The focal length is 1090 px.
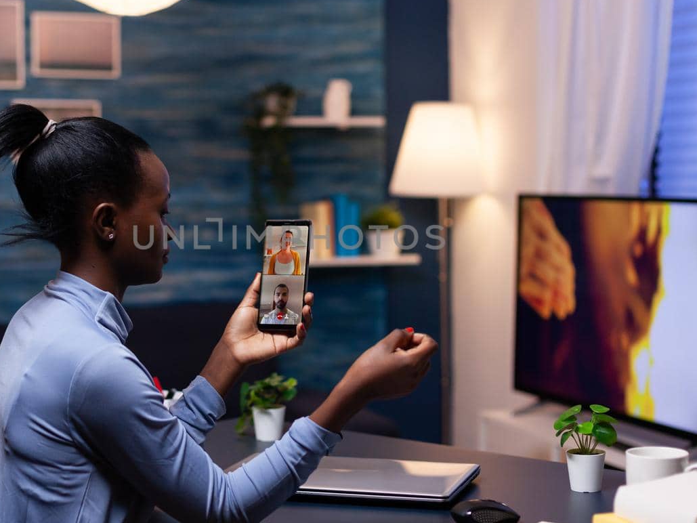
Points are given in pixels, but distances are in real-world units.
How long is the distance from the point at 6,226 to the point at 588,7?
2148 millimetres

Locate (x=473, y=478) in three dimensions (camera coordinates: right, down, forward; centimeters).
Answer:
(21, 36, 184)

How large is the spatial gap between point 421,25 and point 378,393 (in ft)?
10.1

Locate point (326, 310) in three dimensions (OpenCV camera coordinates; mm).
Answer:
(-87, 195, 4333)

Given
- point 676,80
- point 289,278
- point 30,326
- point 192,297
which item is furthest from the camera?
point 192,297

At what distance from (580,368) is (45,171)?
6.96 feet

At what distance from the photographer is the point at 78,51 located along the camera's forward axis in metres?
3.94

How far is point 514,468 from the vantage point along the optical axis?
1.93 meters

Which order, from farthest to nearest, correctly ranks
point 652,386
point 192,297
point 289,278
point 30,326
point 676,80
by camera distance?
point 192,297
point 676,80
point 652,386
point 289,278
point 30,326

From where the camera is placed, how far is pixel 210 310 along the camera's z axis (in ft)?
13.0

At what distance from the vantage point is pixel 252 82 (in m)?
4.17

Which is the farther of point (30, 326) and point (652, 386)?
point (652, 386)

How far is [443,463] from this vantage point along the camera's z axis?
192 centimetres

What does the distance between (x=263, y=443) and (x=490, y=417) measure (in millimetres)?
1655

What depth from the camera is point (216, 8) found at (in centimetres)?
410

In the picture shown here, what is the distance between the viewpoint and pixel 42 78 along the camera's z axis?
3.91m

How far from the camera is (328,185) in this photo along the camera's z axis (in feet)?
14.1

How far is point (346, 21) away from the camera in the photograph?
4304mm

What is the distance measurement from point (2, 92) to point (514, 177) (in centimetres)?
188

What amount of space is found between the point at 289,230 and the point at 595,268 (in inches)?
62.3

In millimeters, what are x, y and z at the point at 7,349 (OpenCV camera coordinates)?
(-477, 124, 1501)

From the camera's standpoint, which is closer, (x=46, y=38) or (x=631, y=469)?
(x=631, y=469)

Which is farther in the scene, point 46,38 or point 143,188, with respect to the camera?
point 46,38
